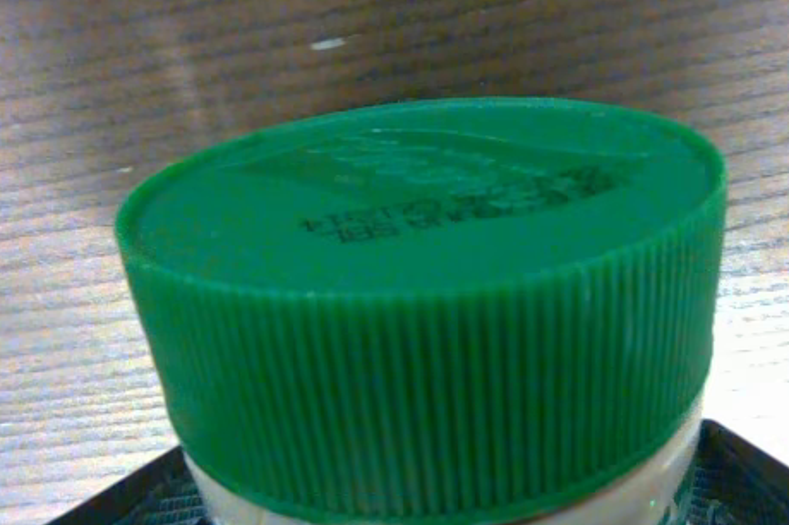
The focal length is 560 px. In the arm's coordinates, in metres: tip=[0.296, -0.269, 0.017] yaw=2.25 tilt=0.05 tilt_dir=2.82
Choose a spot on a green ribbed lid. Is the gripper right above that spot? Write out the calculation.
Green ribbed lid: at (421, 268)
Going straight down, the gripper lands at: (452, 363)
Error right in the picture ~ -0.004 m
Error up in the picture ~ 0.044 m
Picture right, in the arm's axes = (cos(yaw), sin(yaw)) = (cos(2.25), sin(2.25)) = (-0.628, 0.778)
Picture up, in the arm's axes = (-sin(yaw), cos(yaw)) = (-0.778, -0.628)
Move = error right * picture right + error up * picture up = -0.004 * (-0.628, 0.778) + 0.044 * (-0.778, -0.628) = (-0.032, -0.031) m
Target = tip + move = (0.296, -0.269) + (-0.032, -0.031) = (0.264, -0.300) m
Length of the move = sqrt((-0.032)**2 + (-0.031)**2) = 0.045 m
Lined up (within 0.02 m)? 0.045 >= 0.02, so no
